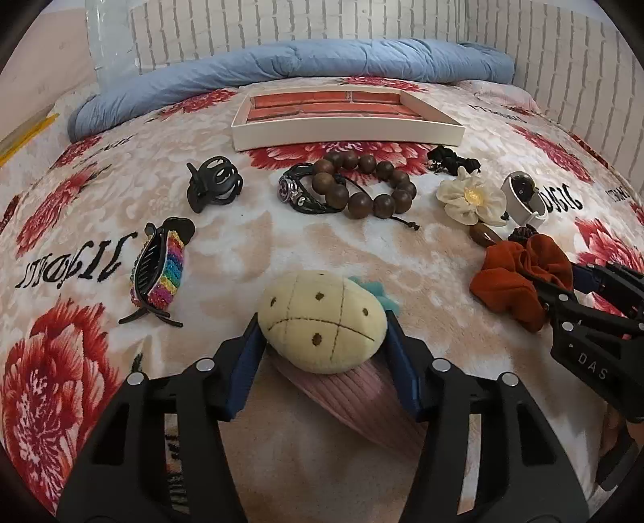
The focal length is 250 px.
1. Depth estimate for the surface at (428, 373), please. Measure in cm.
6.9 centimetres
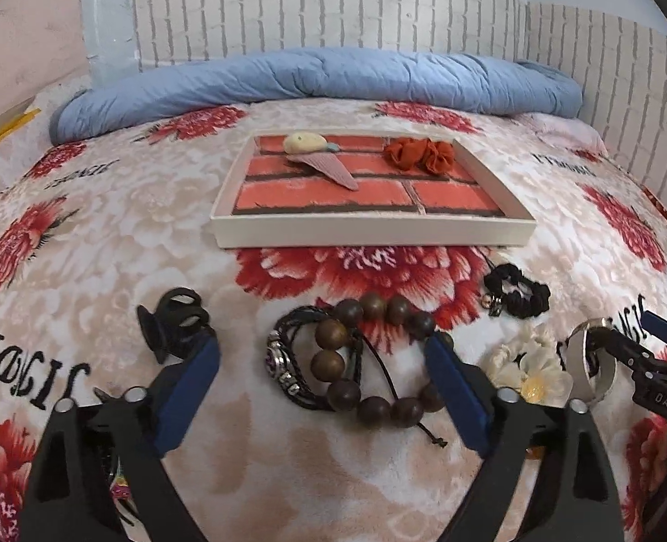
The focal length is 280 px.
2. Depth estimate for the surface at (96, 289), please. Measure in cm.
19.5 centimetres
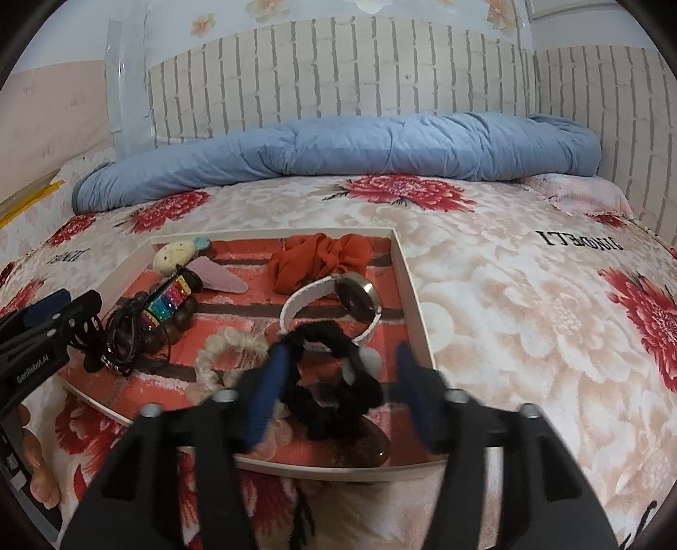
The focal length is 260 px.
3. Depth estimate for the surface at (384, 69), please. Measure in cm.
77.5 centimetres
